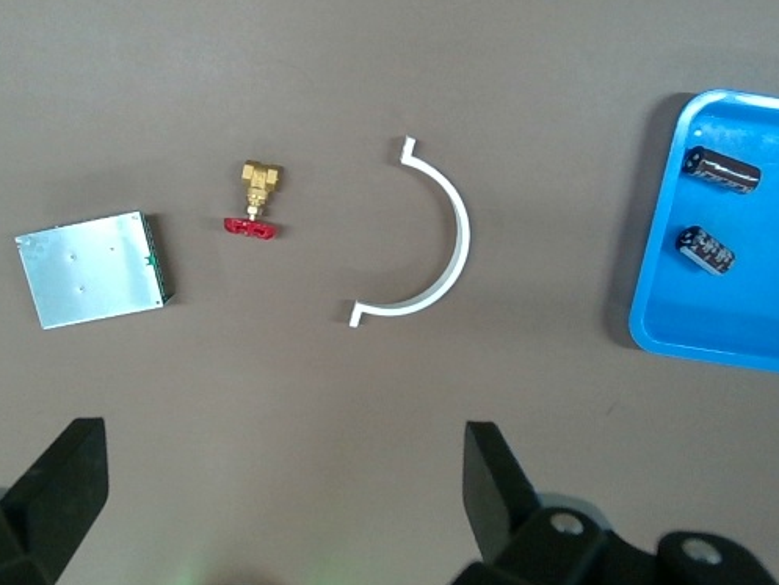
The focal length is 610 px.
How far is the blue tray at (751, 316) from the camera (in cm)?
59.2
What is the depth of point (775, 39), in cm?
58.4
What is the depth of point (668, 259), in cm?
62.1
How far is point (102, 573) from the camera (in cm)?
70.2
